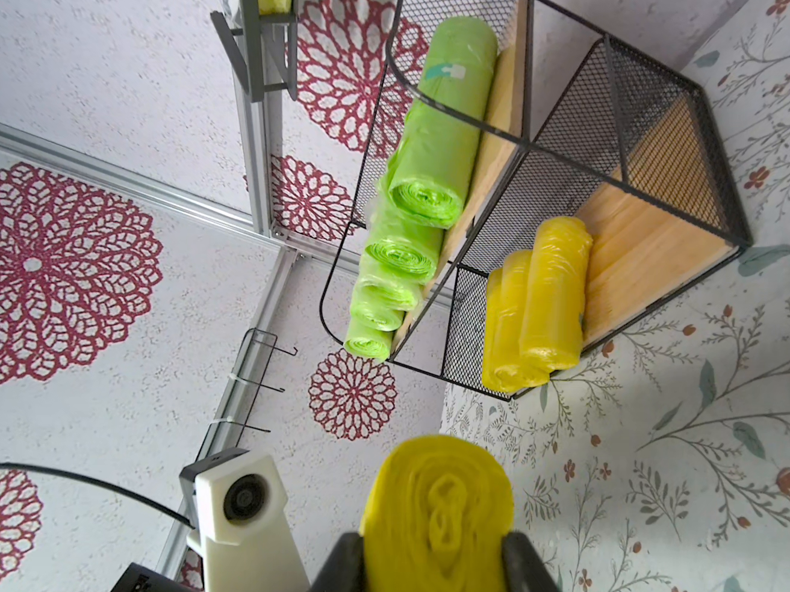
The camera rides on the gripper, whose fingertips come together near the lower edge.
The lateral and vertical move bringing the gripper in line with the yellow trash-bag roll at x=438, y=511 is 0.1 cm right and 1.6 cm up.
